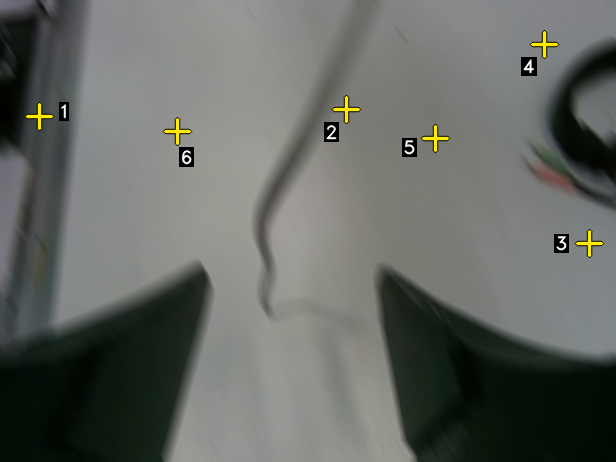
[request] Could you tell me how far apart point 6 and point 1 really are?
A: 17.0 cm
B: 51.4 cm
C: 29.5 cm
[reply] A
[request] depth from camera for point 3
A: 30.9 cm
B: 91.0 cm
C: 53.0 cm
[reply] A
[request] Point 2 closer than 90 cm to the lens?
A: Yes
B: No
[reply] A
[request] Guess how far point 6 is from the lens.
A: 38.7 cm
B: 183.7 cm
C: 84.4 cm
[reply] A
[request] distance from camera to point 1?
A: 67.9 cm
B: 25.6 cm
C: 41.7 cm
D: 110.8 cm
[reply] C
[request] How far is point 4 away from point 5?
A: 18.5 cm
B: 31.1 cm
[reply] A
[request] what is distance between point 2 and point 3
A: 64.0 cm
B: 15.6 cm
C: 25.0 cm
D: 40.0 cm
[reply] C
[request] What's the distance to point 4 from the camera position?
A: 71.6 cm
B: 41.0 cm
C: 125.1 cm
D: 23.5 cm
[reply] B
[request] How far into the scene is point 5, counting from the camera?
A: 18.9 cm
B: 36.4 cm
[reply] B
